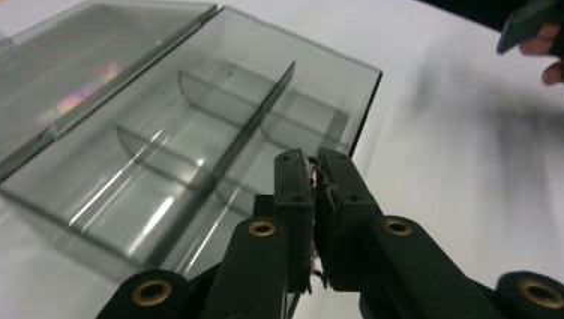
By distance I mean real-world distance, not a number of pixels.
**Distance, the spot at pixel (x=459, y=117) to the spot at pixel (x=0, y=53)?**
Around 360 mm

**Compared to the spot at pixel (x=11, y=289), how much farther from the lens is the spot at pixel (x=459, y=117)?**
Around 150 mm

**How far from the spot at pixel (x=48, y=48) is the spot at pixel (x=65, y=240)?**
Around 164 mm

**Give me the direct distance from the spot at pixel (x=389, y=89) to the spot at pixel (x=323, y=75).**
Around 83 mm

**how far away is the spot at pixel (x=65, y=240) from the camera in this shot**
Around 147 mm

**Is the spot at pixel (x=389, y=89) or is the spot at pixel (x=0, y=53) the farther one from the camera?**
The spot at pixel (x=389, y=89)

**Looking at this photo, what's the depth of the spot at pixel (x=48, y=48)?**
Around 236 mm

